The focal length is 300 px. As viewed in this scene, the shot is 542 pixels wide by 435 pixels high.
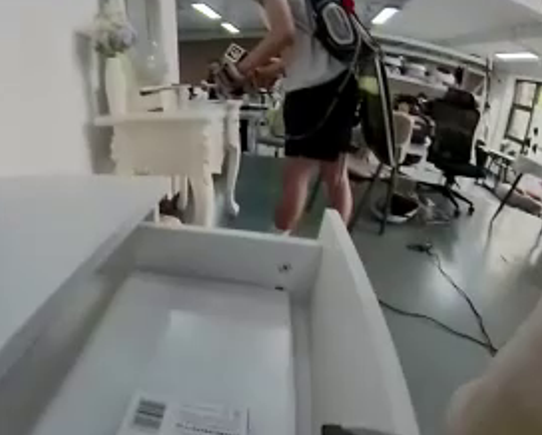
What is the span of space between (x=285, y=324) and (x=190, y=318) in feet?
0.323

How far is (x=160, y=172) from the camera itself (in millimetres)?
1114

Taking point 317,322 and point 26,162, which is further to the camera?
point 26,162

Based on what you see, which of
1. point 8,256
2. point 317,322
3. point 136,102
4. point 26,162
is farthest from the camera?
point 136,102

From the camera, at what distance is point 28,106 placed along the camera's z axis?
2.305 ft

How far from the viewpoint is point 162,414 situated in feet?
0.558

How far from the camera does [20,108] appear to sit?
0.669m

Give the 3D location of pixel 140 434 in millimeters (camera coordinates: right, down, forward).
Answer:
(-77, 142, 151)

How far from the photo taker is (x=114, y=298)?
294mm

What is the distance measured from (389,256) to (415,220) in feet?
2.765

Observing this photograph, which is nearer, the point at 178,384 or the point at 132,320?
the point at 178,384

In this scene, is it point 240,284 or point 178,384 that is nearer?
point 178,384

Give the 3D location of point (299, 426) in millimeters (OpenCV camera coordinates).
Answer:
(34, 160, 211)

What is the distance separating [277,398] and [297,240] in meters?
0.173

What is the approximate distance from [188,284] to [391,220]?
7.986 feet

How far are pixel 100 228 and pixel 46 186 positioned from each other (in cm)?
16.9

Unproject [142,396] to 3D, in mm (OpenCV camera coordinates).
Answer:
(-87, 130, 180)

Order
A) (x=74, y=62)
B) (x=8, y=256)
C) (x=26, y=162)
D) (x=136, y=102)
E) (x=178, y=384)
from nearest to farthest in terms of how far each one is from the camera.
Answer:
(x=8, y=256) → (x=178, y=384) → (x=26, y=162) → (x=74, y=62) → (x=136, y=102)

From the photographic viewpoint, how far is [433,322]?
1.478 m

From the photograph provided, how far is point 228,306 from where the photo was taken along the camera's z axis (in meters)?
0.313

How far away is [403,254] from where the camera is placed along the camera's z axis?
82.18 inches

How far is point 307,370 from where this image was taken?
0.894 feet

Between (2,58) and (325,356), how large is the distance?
981mm
